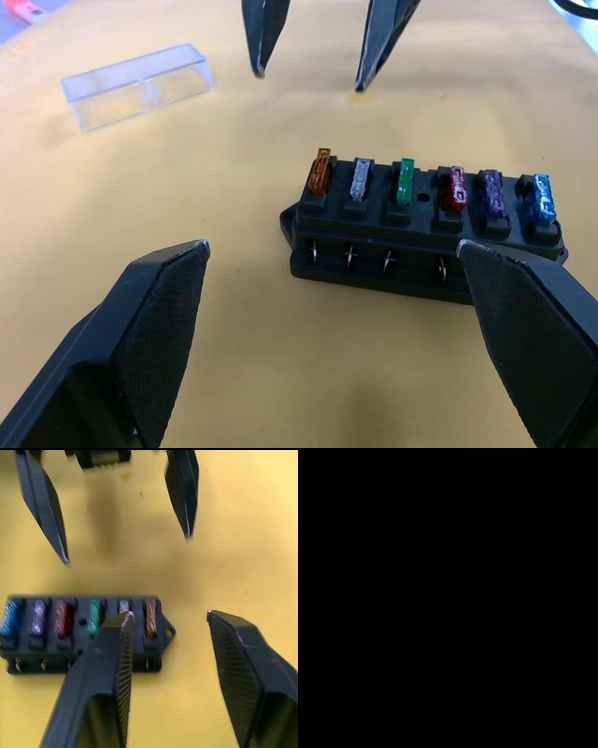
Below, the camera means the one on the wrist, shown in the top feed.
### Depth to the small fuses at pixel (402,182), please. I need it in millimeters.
About 134 mm.

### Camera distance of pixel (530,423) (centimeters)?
The depth is 7.0 cm.

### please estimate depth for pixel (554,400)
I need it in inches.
Approximately 2.5 in.

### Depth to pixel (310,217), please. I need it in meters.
Roughly 0.134 m from the viewpoint.

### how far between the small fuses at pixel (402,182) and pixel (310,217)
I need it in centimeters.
About 3.6 cm.

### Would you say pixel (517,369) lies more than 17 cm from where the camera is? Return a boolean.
False

